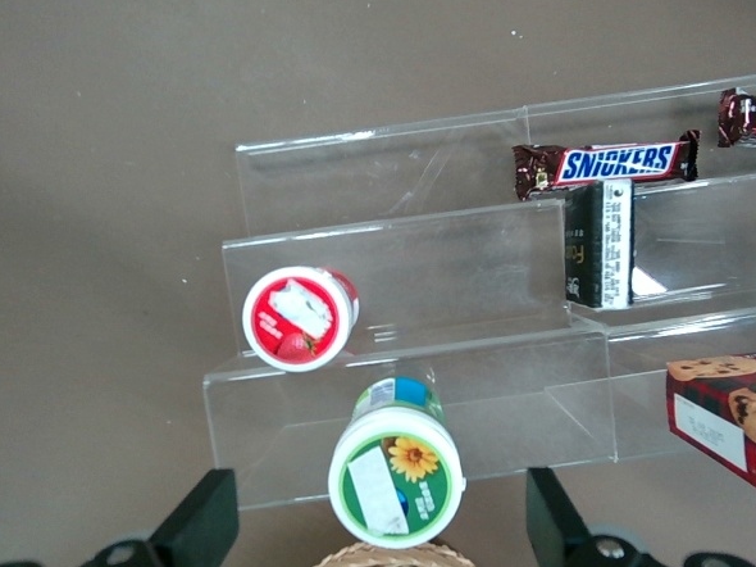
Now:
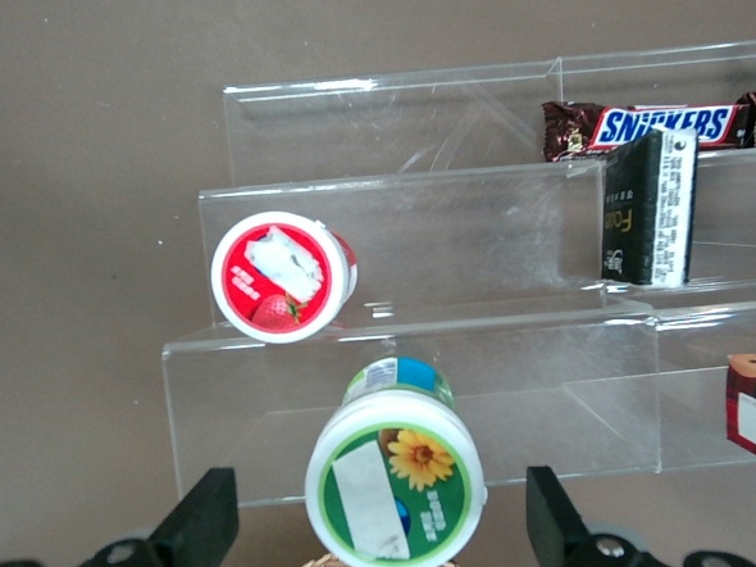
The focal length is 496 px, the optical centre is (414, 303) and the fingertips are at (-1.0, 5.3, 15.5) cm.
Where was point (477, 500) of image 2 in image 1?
[457, 487]
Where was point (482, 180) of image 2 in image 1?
[461, 221]
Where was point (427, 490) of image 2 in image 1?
[419, 481]
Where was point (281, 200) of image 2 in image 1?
[290, 246]
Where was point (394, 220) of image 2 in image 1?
[388, 258]
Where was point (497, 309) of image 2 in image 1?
[478, 331]
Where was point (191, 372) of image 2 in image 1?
[227, 397]
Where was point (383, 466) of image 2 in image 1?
[386, 465]
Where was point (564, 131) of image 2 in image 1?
[532, 170]
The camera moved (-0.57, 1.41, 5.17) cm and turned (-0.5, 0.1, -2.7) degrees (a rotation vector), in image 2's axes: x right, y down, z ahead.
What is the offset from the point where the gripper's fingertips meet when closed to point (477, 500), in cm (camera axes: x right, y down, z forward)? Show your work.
Same point in image 1: (457, 487)
Lens distortion: small
Corrected for the turn = (457, 487) rotated by (0.5, -0.1, 2.7) degrees = (447, 484)
Shift in x = 447 - 477 = -30 px
Pixels from centre = 447 - 414 = 33 px
Depth = (focal length × move right - pixels from centre × move ahead) / shift = (496 × (-0.57) - 33 × 5.17) / (-30) = (-282.72 - 170.61) / (-30) = -453.33 / (-30) = 15.1 cm
Right of the camera = (x - centre x) × depth / focal length = (477 - 414) × 15.1 / 496 = 1.9 cm
Down from the camera = (y - centre y) × depth / focal length = (500 - 303) × 15.1 / 496 = 6.0 cm
From the fingertips = (right, down, depth) - fingertips = (1.9, 6.0, 15.1) - (-1.0, 5.3, 15.5) = (2.9, 0.7, -0.4) cm
If I closed now, would that point be between the fingertips? maybe
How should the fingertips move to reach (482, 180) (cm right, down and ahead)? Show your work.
Same point in image 1: (461, 221)
Lens distortion: small
Corrected for the turn = (461, 221) rotated by (0.5, -0.1, 2.7) degrees = (464, 219)
Shift in y = 219 - 180 = 39 px
Pixels from centre = 219 - 303 = -84 px
Depth = (focal length × move down - pixels from centre × move ahead) / shift = (496 × 1.41 - (-84) × 5.17) / 39 = (699.36 - (-434.28)) / 39 = 1133.64 / 39 = 29.1 cm
Right of the camera = (x - centre x) × depth / focal length = (482 - 414) × 29.1 / 496 = 4.0 cm
Down from the camera = (y - centre y) × depth / focal length = (180 - 303) × 29.1 / 496 = -7.2 cm
From the fingertips = (right, down, depth) - fingertips = (4.0, -7.2, 29.1) - (-1.0, 5.3, 15.5) = (5.0, -12.5, 13.6) cm
If I closed now, would that point be between the fingertips? no
